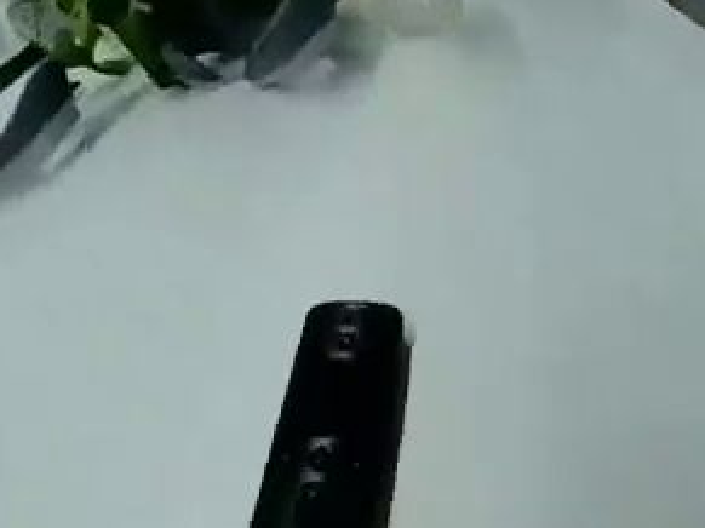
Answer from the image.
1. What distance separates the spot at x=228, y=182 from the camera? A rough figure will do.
31 centimetres
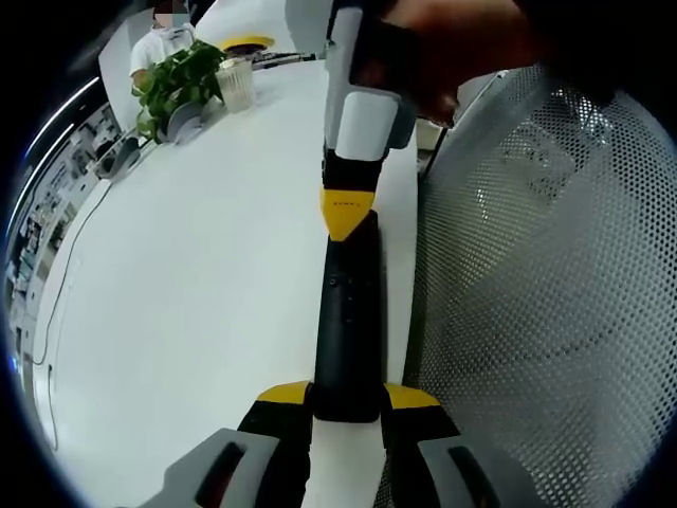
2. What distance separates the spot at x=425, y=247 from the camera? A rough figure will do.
17 centimetres
